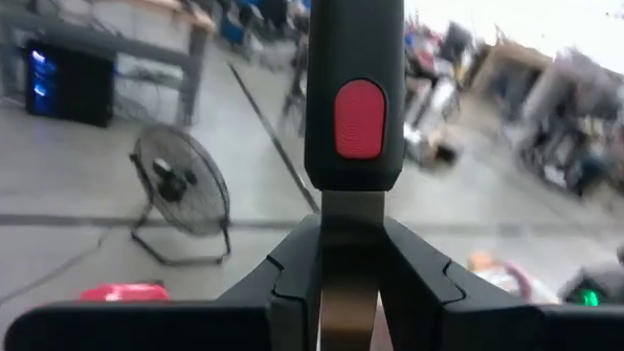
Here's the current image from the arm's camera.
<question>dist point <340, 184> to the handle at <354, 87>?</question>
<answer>0.03 meters</answer>
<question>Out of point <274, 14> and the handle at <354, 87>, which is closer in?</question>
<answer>the handle at <354, 87></answer>
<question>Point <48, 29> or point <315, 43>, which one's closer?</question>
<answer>point <315, 43></answer>
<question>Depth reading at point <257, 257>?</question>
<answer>1.82 meters</answer>
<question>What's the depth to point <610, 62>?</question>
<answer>4.14 meters</answer>
